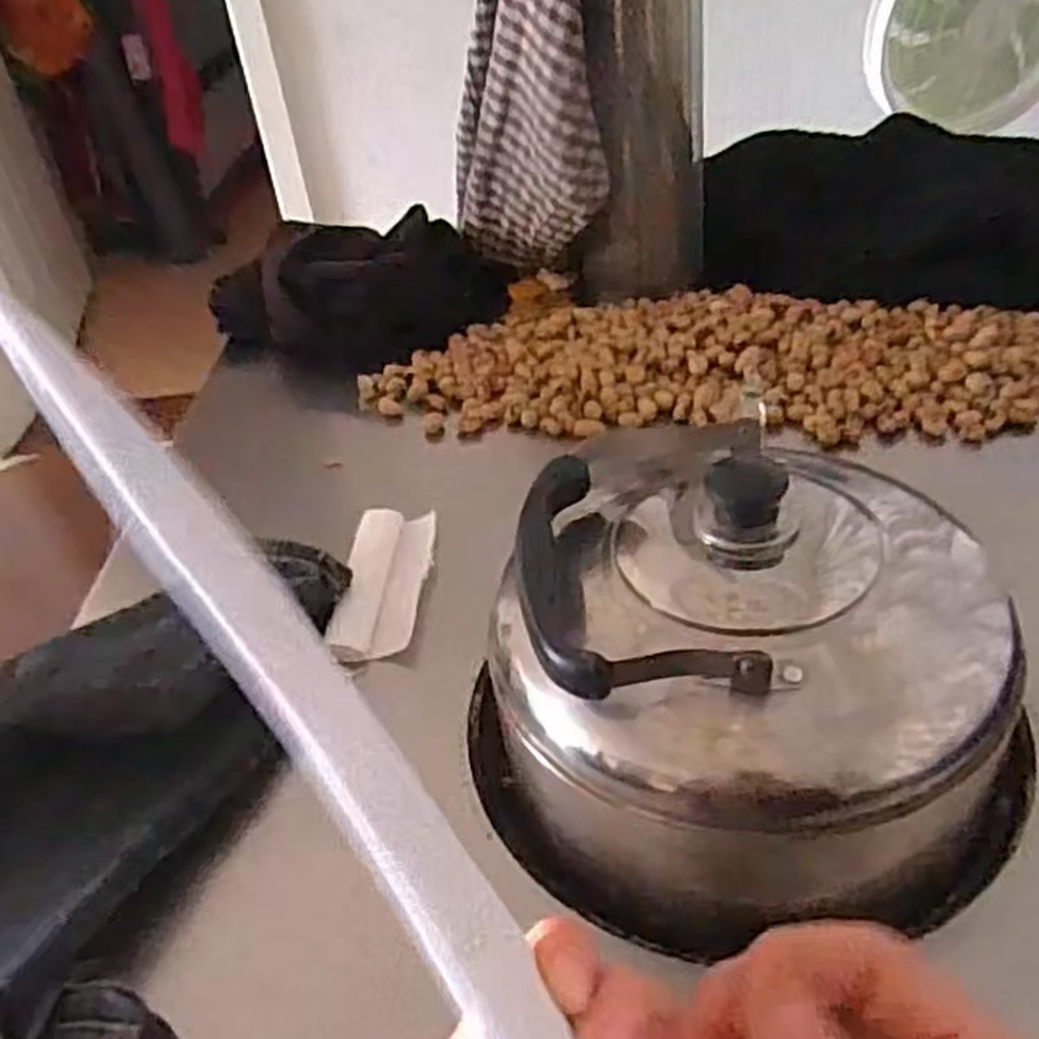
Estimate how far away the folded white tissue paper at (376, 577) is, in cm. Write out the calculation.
Opposite edges: (399, 512), (356, 665)
Real size ≈ 10.5 cm
Size in the image = √((399 - 356)² + (665 - 512)²) = 159 px
Focal length ≈ 950 px
Distance from the camera = focal length × real size / size in the image = 950 × 10.5 / 159 = 62.7 cm
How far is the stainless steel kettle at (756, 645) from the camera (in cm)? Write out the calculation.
Opposite edges: (488, 673), (1027, 673)
Real size ≈ 26.7 cm
Size in the image = 1027 - 488 = 539 px
Distance from the camera = focal length × real size / size in the image = 950 × 26.7 / 539 = 47.1 cm
